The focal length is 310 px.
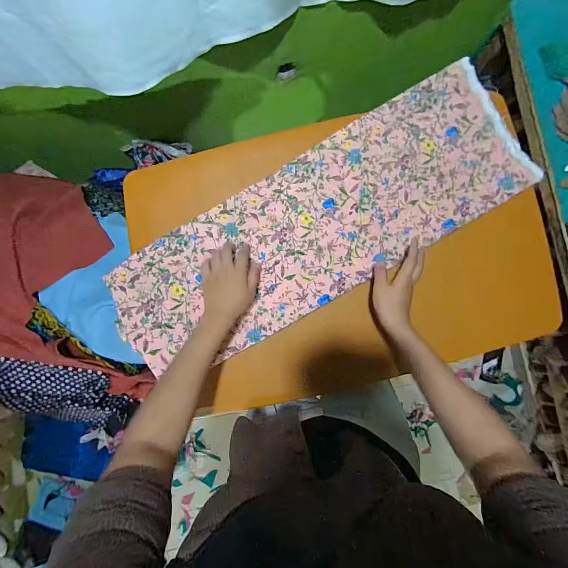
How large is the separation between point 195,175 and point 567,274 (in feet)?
2.704

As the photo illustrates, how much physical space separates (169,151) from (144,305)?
28.92 inches

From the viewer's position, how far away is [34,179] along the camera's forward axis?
0.835m

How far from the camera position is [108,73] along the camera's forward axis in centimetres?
63.9

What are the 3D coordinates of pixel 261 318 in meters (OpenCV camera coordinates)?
(-0.040, 0.062, 0.550)

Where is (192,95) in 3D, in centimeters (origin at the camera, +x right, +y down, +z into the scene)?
(-28.1, -57.5, 94.3)

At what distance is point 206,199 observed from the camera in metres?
0.604

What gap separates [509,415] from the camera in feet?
3.796

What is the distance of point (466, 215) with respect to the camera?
553mm

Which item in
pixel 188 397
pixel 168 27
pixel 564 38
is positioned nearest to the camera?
pixel 188 397

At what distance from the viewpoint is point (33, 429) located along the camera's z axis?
1.178m

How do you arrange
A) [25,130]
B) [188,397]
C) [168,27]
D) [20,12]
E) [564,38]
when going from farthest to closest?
[25,130] > [564,38] > [168,27] > [20,12] > [188,397]

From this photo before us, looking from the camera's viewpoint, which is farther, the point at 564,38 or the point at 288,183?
the point at 564,38

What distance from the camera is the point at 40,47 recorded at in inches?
21.96

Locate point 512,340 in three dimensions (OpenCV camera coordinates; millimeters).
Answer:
(506, 126, 683)

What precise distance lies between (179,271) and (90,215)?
35.6 centimetres

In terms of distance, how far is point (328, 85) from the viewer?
3.024 feet

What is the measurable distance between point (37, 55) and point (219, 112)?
0.526 m

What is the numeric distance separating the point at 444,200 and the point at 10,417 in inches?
59.03

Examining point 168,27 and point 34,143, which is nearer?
point 168,27

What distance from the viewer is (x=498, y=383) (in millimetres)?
1203

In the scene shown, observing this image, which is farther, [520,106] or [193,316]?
[520,106]
